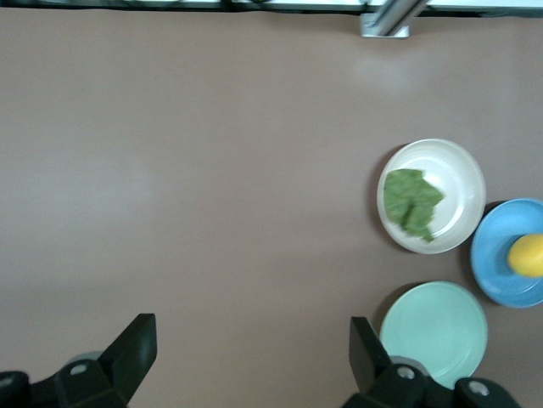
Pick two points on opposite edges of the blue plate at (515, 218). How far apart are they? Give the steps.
True size ≈ 18.7 cm
Opposite edges: (506, 201), (506, 305)
Size in the image = 305 − 201 = 104 px
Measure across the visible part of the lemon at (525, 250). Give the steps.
True size ≈ 6.9 cm
Opposite edges: (525, 235), (525, 275)
Size in the image = 275 − 235 = 40 px
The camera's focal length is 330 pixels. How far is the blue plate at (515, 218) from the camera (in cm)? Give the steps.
Depth = focal length × true size ÷ size in the image = 330 × 18.7 ÷ 104 = 59.3 cm
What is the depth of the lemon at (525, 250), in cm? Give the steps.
Depth = focal length × true size ÷ size in the image = 330 × 6.9 ÷ 40 = 56.9 cm
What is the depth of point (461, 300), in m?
0.585
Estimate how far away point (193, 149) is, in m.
0.536
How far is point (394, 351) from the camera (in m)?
0.578
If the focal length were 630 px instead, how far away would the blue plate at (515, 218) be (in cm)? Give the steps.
Depth = focal length × true size ÷ size in the image = 630 × 18.7 ÷ 104 = 113.3 cm
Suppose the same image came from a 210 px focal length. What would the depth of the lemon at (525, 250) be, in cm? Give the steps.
Depth = focal length × true size ÷ size in the image = 210 × 6.9 ÷ 40 = 36.2 cm
